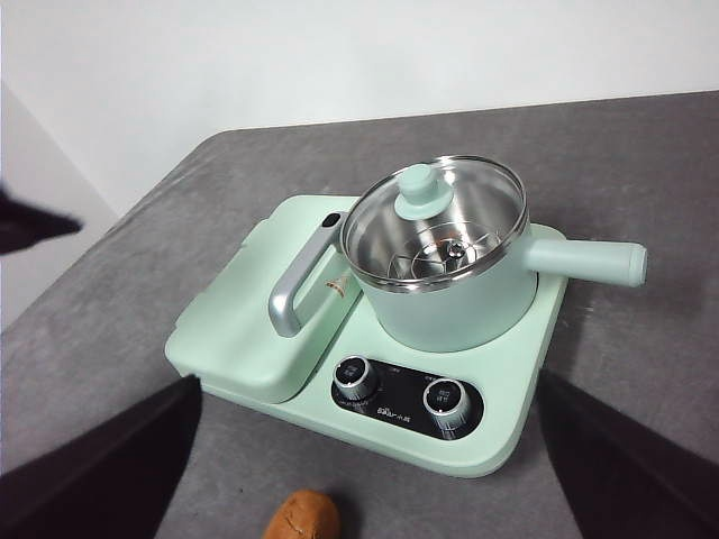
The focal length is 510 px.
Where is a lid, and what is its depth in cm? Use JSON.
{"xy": [440, 219], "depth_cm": 41.6}
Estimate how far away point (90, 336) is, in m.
0.717
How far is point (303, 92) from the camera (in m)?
0.924
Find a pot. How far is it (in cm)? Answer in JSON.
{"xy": [445, 258], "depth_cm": 42.2}
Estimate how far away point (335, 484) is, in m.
0.438
